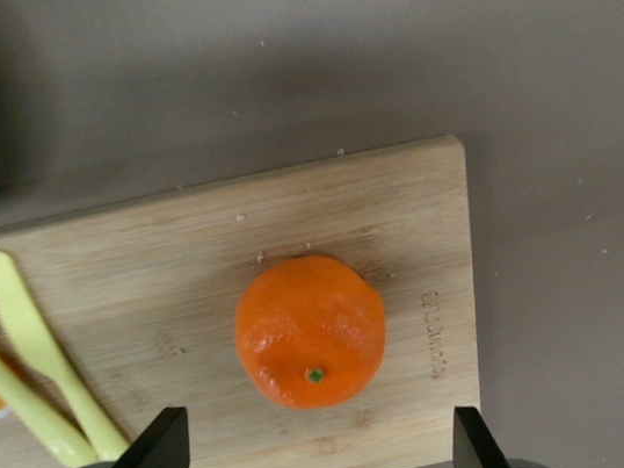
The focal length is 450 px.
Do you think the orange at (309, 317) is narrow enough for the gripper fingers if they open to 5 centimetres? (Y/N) N
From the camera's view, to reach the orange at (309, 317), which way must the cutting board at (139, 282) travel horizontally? Right
